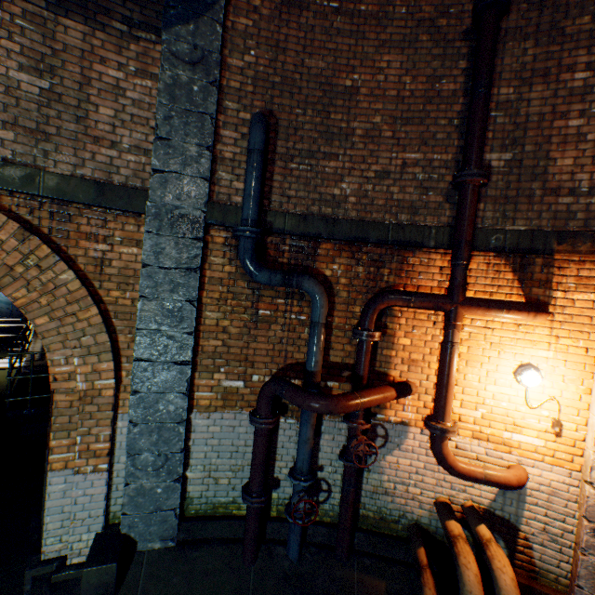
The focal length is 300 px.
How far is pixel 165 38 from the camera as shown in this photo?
11.6ft

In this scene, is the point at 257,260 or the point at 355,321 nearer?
the point at 257,260

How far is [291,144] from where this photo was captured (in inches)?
159

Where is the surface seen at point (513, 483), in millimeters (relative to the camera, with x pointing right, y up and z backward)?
(2489, -2146, -3426)

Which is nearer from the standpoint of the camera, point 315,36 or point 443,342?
point 443,342

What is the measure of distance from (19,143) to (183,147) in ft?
5.42

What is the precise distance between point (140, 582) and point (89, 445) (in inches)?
67.5

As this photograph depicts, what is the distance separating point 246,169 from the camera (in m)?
3.60

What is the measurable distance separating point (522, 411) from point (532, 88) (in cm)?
400

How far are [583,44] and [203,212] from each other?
4947 mm

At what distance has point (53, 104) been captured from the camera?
3.29 m

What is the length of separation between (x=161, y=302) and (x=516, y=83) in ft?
17.1

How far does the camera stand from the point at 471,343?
3875mm

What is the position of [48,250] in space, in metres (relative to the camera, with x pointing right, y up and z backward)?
(-2.71, 0.51, -3.25)

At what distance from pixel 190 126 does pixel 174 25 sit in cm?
115

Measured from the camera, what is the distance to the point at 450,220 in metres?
3.93

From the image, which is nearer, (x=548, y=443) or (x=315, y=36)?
(x=548, y=443)

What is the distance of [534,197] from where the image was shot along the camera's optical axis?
3668 mm

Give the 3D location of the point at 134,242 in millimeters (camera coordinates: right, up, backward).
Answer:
(-2022, 686, -3688)

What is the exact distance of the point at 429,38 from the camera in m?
3.95

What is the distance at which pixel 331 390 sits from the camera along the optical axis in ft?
13.7
